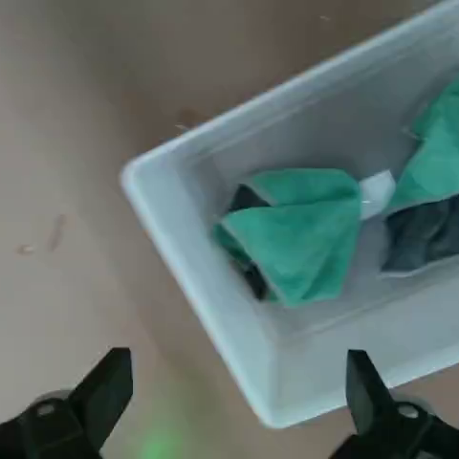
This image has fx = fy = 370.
Input: For my lab report, what is the width of the green cloth at (300, 239)?
Output: The true width of the green cloth at (300, 239) is 0.131 m.
